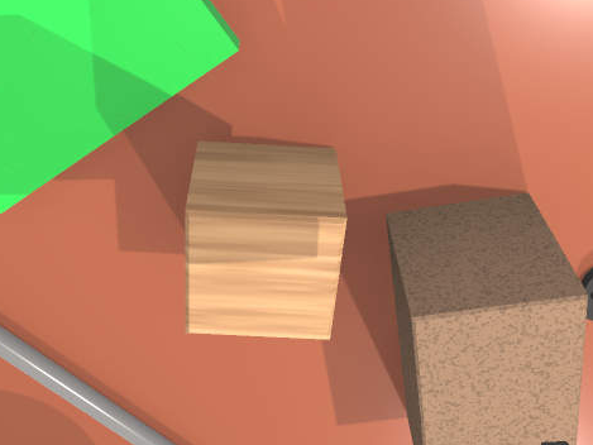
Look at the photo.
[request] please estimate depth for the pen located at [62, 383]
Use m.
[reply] It's 0.256 meters away.
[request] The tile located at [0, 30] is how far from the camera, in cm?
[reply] That's 18.7 centimeters.
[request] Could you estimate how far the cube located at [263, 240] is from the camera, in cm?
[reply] 18.5 centimeters from the camera.
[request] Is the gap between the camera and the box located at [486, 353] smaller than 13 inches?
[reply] yes
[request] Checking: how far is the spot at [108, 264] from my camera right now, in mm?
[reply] Its depth is about 238 millimeters.
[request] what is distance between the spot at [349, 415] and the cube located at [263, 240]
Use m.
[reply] 0.119 meters or so.
